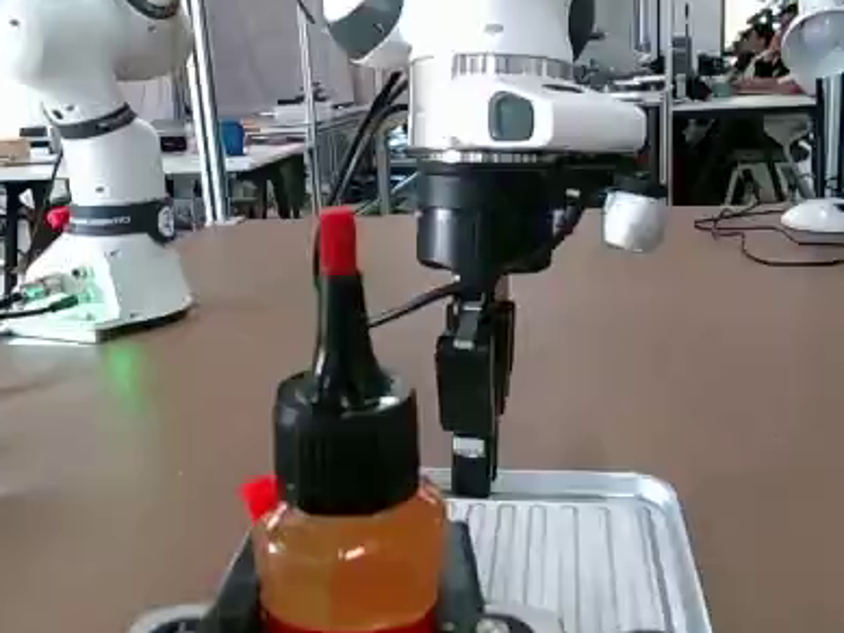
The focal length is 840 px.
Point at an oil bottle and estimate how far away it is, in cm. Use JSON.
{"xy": [352, 545], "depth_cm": 11.5}
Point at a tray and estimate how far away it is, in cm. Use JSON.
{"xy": [584, 549], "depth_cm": 50.1}
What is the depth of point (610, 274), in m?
1.104
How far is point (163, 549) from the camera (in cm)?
53.7
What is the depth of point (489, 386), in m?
0.427
